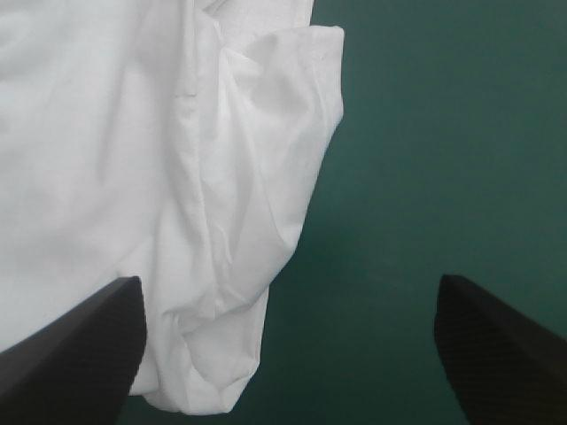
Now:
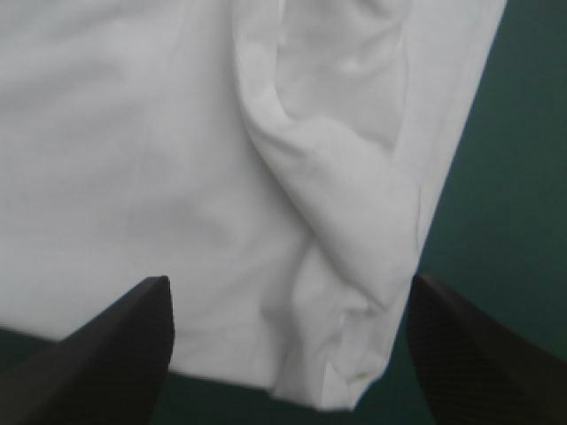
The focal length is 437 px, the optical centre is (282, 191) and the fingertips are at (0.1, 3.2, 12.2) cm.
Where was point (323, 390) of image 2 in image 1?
[189, 396]
